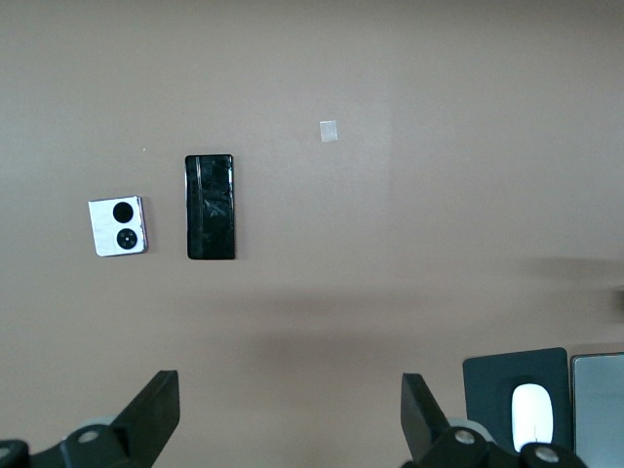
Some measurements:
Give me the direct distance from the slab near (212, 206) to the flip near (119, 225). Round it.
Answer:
14cm
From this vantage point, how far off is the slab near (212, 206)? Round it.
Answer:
57cm
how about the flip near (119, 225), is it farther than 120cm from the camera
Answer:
No
